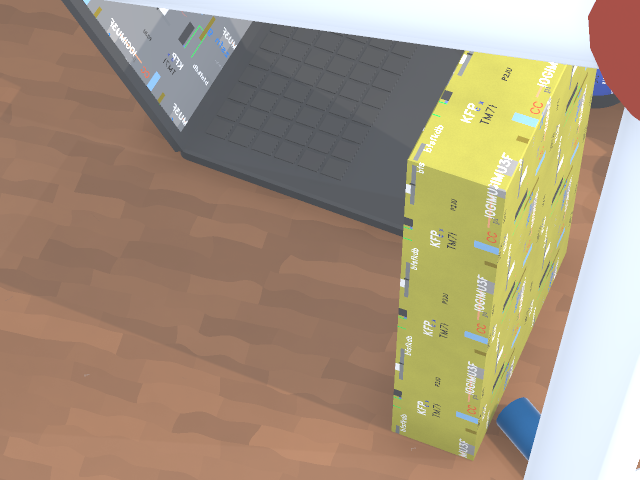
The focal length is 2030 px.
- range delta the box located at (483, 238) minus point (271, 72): -0.39 metres
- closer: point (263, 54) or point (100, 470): point (100, 470)
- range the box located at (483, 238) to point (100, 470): 0.34 metres
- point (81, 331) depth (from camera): 1.43 metres
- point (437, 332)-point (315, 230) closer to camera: point (437, 332)
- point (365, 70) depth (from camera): 1.56 metres
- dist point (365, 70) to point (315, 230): 0.15 metres
